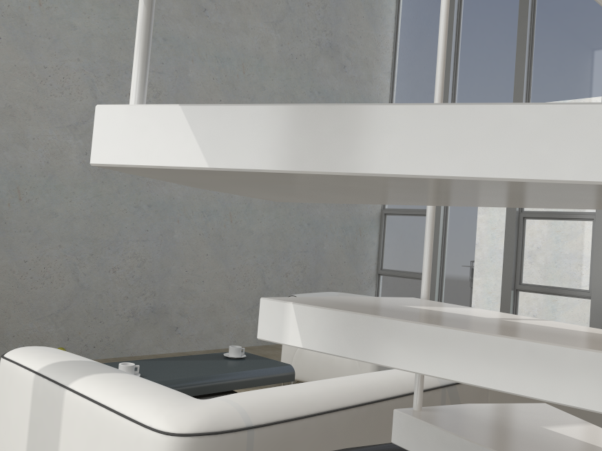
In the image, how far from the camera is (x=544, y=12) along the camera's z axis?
21.4ft

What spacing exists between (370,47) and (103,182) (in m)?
3.97

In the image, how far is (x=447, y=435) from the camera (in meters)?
0.99

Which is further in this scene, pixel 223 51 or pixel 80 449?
pixel 223 51

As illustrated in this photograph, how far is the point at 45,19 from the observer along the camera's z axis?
4676 millimetres

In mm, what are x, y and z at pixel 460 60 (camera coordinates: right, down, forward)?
(1892, -1953, 7207)

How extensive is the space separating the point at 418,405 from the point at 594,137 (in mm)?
768

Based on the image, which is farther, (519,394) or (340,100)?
(340,100)

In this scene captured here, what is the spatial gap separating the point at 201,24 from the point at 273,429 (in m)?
5.00

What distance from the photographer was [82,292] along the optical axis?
498 centimetres

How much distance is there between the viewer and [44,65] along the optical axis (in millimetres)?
4686

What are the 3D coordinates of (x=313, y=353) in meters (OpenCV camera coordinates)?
(0.09, 0.92, 4.42)

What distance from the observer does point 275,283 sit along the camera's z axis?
651cm

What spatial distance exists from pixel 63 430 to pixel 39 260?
11.6ft

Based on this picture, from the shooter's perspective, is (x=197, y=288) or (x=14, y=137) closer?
(x=14, y=137)

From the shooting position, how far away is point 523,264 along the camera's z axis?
21.3 ft

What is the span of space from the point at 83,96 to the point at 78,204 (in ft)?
2.87

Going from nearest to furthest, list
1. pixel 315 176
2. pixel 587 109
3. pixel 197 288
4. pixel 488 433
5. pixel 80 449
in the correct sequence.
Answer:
1. pixel 587 109
2. pixel 315 176
3. pixel 488 433
4. pixel 80 449
5. pixel 197 288

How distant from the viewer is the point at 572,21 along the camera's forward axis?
6.32 m

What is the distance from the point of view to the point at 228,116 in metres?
0.54

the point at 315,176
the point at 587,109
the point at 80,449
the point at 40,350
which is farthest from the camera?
the point at 40,350

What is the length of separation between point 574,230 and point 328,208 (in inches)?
103

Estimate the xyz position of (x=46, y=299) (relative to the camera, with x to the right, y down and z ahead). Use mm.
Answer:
(-1982, 579, 4771)
